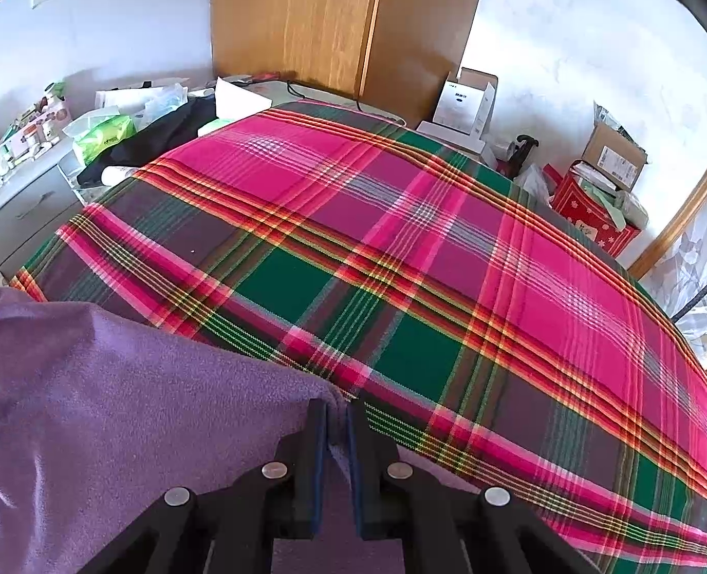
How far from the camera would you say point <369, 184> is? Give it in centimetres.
22.3
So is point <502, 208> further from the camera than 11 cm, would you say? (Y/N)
Y
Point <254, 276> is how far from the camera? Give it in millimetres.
158
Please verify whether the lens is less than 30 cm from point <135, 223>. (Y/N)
Y
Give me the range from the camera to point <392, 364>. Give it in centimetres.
14.1
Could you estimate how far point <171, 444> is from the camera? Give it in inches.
3.7
